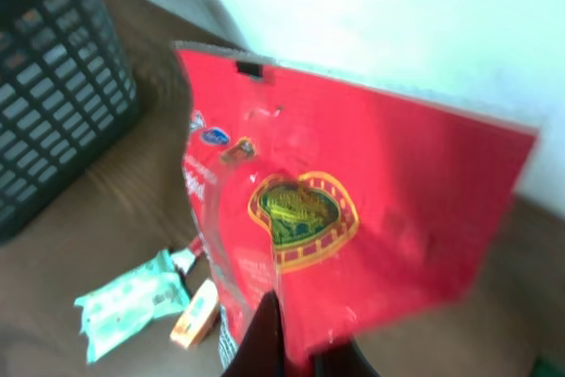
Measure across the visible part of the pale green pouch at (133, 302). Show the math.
Physical span ~ 13.7 cm
Endpoints: (81, 332), (179, 277)
Apparent span = sqrt((179 - 81)**2 + (332 - 277)**2) = 112 px
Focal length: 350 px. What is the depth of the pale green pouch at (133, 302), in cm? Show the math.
Distance = focal length * physical span / apparent span = 350 * 13.7 / 112 = 42.8 cm
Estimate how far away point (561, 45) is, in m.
0.330
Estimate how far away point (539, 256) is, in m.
0.465
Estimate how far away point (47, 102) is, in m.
0.422
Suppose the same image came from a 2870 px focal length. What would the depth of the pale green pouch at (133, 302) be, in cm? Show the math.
Distance = focal length * physical span / apparent span = 2870 * 13.7 / 112 = 351.1 cm
